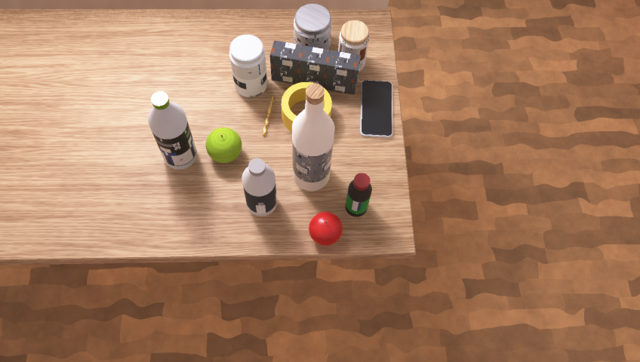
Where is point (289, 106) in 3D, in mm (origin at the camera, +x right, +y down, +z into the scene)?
(-65, -159, 1291)

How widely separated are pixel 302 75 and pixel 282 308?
2.505 feet

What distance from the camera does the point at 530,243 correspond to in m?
1.876

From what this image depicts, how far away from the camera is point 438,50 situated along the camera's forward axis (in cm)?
219.0

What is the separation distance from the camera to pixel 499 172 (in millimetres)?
1982

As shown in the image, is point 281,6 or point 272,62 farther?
point 281,6

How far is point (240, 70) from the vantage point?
1226mm

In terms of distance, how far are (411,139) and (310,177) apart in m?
0.926

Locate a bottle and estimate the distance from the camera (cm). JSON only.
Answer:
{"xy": [171, 132], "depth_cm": 110.6}

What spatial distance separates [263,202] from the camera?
1.138 metres

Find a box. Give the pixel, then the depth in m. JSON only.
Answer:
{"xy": [315, 66], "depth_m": 1.263}

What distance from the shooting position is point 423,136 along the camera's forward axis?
2031 millimetres

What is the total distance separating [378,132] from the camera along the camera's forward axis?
1279 millimetres

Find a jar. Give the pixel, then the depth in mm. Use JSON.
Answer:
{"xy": [248, 65], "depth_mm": 1213}

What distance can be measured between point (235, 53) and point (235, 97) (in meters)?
0.134

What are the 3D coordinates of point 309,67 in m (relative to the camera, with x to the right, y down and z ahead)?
(-0.023, -0.239, 1.269)

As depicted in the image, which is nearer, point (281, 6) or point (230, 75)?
point (230, 75)

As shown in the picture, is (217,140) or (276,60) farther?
(276,60)

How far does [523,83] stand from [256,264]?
113.8cm

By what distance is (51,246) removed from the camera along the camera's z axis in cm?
115.4
